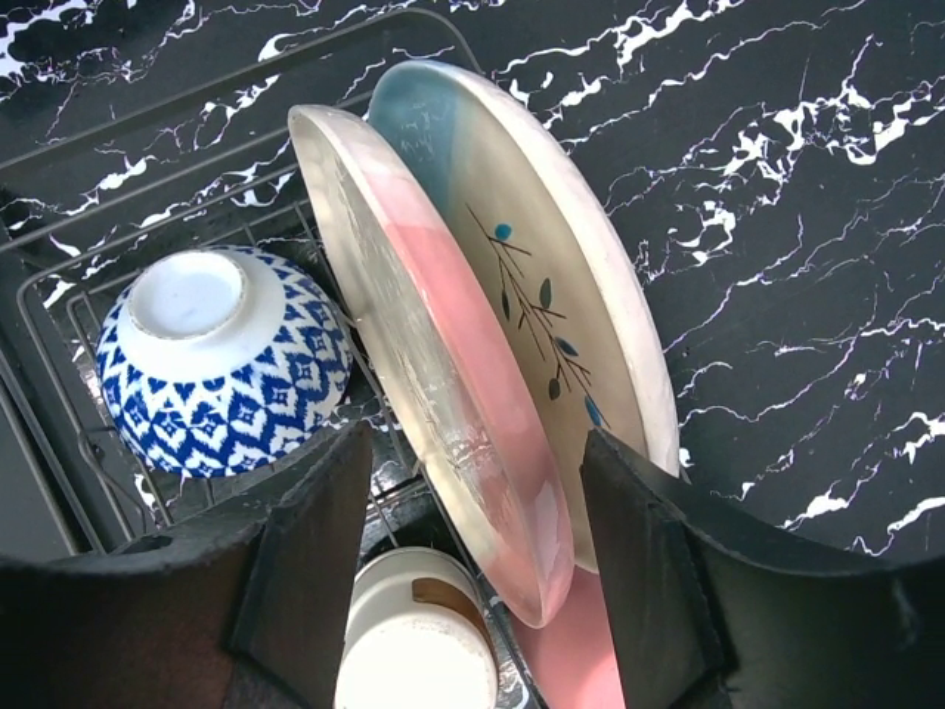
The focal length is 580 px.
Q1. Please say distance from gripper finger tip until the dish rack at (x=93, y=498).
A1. About 28.0 cm.

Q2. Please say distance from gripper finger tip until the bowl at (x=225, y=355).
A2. About 13.0 cm.

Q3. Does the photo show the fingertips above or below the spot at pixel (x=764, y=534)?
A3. Above.

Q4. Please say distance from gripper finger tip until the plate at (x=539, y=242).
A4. About 6.0 cm.

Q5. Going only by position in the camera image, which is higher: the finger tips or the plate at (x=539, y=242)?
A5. The plate at (x=539, y=242).

